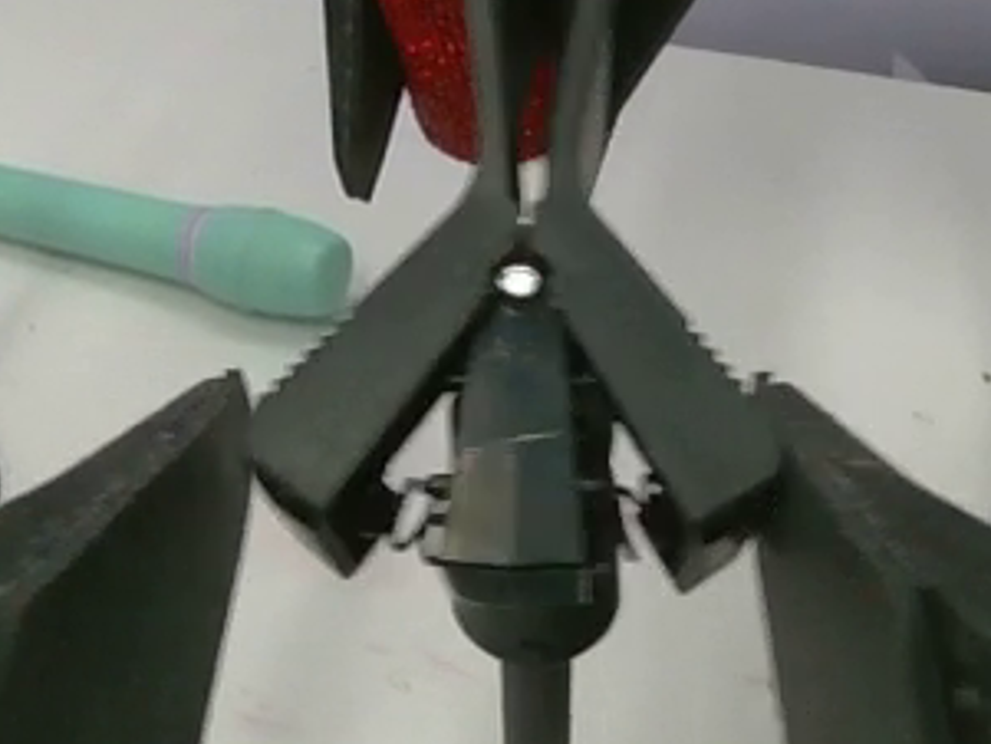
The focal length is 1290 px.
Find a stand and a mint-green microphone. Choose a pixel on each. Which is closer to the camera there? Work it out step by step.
Stand: at (525, 314), depth ~ 13.5 cm
Mint-green microphone: at (255, 258), depth ~ 54.2 cm
Comparison: 13.5 < 54.2
Closer to the camera: stand
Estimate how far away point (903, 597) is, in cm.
8.7
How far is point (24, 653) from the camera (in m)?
0.088
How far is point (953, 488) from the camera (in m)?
0.497
